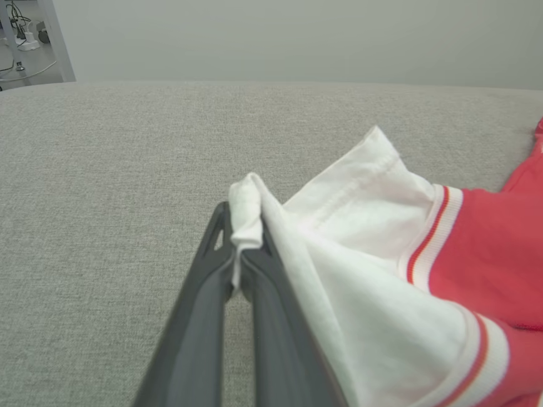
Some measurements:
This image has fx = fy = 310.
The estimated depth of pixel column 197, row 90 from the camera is 0.360 metres.
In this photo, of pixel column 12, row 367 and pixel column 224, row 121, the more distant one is pixel column 224, row 121.
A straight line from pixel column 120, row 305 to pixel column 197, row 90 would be 0.280 metres long.
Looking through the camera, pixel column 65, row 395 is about 0.132 metres away.
